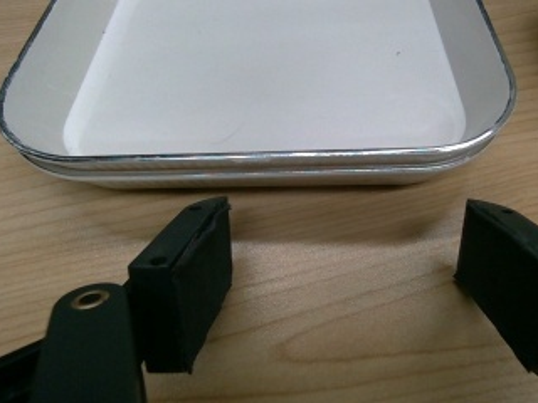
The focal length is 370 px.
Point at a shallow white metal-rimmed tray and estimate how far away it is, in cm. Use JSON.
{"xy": [170, 93], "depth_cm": 13.5}
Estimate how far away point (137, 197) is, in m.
0.117
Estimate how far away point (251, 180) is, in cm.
10.2
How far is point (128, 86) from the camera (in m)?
0.137
